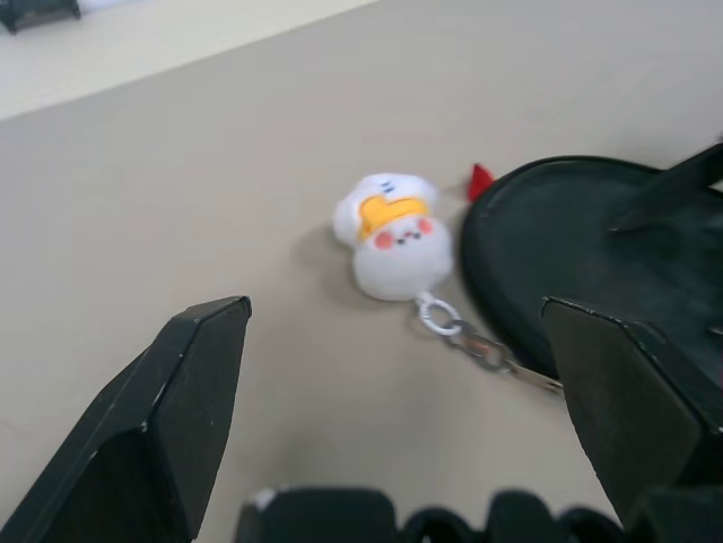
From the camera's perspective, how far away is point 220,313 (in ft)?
0.279

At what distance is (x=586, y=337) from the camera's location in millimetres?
86

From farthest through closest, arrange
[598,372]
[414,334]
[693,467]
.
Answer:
[414,334], [598,372], [693,467]

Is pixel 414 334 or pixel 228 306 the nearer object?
pixel 228 306

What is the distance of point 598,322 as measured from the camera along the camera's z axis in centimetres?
8.2

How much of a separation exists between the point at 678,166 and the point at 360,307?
0.598 ft

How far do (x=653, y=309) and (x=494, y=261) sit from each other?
0.250 ft

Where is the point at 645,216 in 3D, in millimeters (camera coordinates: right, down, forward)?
(155, -33, 243)

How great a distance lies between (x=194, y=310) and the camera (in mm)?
86

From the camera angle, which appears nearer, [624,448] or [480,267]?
[624,448]

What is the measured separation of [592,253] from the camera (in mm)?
233

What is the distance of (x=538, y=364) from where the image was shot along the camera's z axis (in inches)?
7.36

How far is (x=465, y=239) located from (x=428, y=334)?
2.18 inches

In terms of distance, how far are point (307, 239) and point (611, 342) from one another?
203 mm

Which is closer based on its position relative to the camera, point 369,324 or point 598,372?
point 598,372

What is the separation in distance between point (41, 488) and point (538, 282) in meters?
0.206

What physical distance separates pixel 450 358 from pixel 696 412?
0.498 ft

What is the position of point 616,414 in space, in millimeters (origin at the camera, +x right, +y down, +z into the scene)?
(43, 24, 75)

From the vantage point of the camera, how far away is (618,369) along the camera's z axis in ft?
0.246

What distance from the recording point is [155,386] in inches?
2.46

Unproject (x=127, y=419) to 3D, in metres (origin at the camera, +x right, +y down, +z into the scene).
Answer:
(-0.031, 0.019, 0.059)

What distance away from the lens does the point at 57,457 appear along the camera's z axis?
0.186 ft

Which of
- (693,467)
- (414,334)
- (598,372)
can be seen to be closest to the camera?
(693,467)
